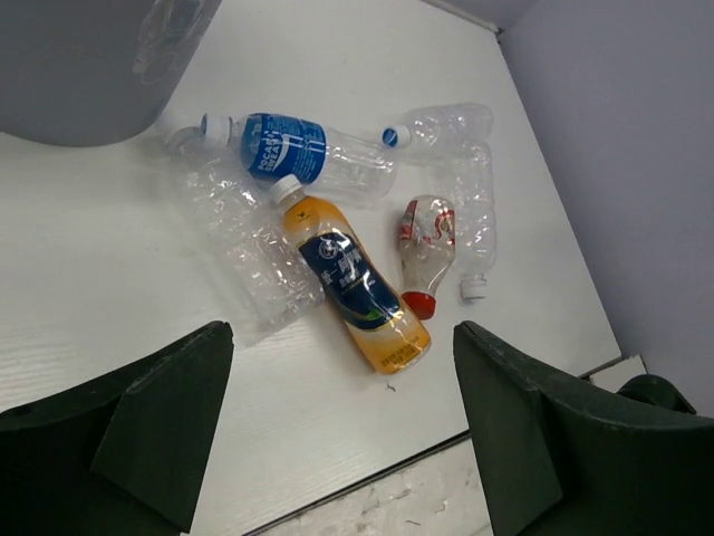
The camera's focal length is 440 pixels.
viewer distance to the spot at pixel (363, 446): 0.419 m
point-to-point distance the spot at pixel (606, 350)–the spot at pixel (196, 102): 0.732 m
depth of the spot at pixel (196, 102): 0.432 m
